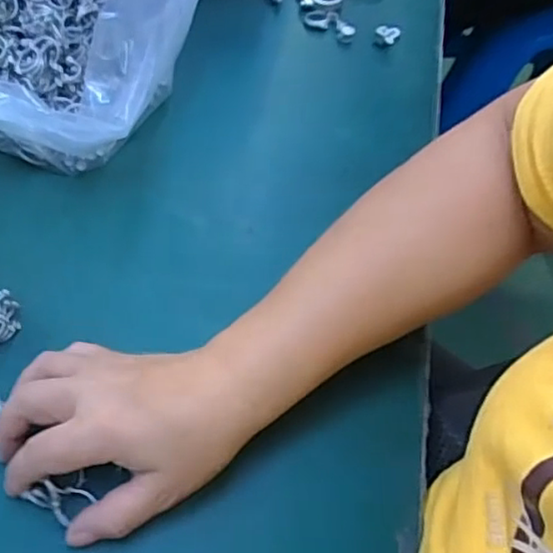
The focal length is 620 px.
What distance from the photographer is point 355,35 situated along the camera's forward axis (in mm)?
542

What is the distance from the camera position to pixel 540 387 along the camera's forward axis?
0.256m

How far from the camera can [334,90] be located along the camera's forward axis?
1.713 ft

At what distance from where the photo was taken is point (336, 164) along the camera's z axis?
1.573 feet

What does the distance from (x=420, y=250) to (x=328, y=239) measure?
0.151 ft

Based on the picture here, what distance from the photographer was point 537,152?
308 millimetres

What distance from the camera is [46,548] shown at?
0.290m

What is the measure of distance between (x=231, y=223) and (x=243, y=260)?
3.2 centimetres

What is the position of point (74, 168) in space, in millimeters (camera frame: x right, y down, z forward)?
(-149, -78, 431)

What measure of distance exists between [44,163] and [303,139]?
19.3 centimetres

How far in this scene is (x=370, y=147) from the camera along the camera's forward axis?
19.39 inches

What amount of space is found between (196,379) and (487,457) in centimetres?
12.8

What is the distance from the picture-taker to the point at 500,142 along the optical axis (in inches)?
12.90

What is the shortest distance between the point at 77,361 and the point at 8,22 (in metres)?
0.287

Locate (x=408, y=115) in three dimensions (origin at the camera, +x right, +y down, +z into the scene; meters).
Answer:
(0.087, -0.117, 0.515)

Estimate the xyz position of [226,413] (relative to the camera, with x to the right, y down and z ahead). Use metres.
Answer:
(-0.028, 0.068, 0.300)

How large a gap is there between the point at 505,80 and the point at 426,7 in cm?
54.4

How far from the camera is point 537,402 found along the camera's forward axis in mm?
250
